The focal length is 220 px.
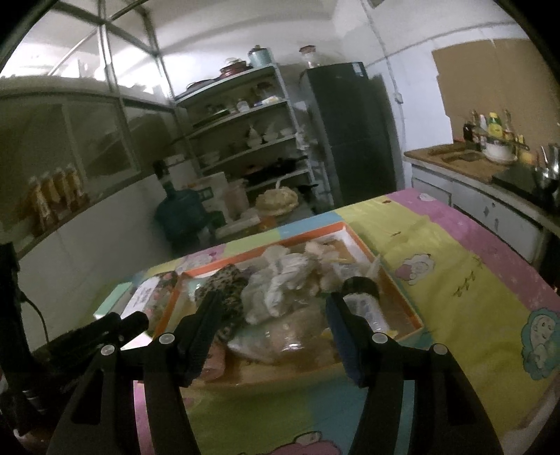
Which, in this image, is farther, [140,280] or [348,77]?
[348,77]

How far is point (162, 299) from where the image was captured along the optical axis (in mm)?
287

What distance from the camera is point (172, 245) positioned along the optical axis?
3.652ft

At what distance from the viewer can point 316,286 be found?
22.4 centimetres

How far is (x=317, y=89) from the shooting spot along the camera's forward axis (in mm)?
1430

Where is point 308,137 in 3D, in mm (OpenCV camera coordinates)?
(313, -957, 1860)

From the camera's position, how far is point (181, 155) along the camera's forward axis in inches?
64.41

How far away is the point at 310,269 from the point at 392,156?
213.3cm

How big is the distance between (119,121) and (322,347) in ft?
4.981

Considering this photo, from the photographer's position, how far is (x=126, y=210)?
80.4cm

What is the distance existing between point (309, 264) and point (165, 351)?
0.160 m

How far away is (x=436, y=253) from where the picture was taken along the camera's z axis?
9.36 inches

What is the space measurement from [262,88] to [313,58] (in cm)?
61.1

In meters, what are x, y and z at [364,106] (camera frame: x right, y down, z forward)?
(0.781, -1.158, 1.509)

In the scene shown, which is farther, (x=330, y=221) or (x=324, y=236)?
(x=330, y=221)

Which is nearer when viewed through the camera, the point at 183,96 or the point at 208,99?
the point at 183,96

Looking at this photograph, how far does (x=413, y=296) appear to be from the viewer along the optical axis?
20.2 centimetres

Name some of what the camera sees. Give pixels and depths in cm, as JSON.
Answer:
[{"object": "labelled packet", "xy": [364, 308], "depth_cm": 15.9}, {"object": "bedsheet-style cover", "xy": [455, 280], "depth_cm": 18.7}]
